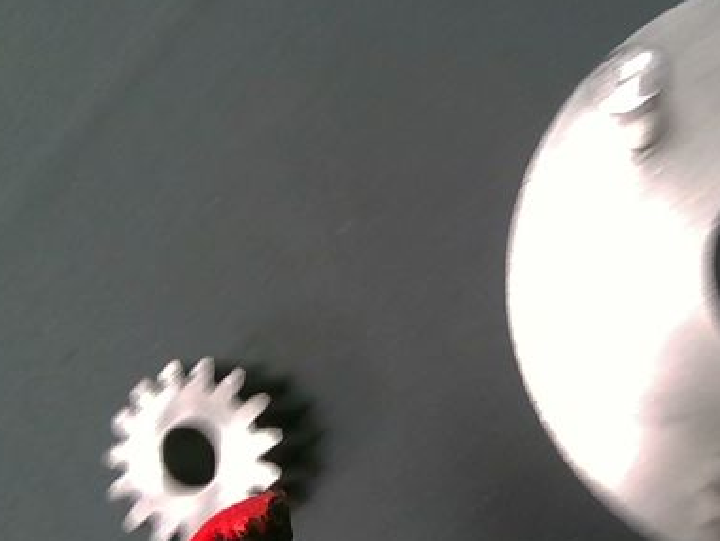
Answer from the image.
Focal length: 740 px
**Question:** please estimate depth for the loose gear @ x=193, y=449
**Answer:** Looking through the camera, the loose gear @ x=193, y=449 is about 16.8 cm away.

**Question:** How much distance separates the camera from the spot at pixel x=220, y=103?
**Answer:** Relative to the camera, the spot at pixel x=220, y=103 sits at a depth of 20.1 cm.

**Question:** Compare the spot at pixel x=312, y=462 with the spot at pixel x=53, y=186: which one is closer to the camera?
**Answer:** The nearer to the camera, of the spot at pixel x=312, y=462 and the spot at pixel x=53, y=186, is the spot at pixel x=312, y=462.

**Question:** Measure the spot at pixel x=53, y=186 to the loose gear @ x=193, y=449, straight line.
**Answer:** The straight-line distance between the spot at pixel x=53, y=186 and the loose gear @ x=193, y=449 is 8.9 cm.

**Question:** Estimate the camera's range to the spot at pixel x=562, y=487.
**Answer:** The estimated depth of the spot at pixel x=562, y=487 from the camera is 15.5 cm.

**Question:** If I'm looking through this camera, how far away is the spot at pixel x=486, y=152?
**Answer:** The camera sees the spot at pixel x=486, y=152 at a depth of 17.5 cm.

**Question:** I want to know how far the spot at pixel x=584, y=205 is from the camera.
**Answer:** In camera coordinates, the spot at pixel x=584, y=205 has a depth of 15.7 cm.

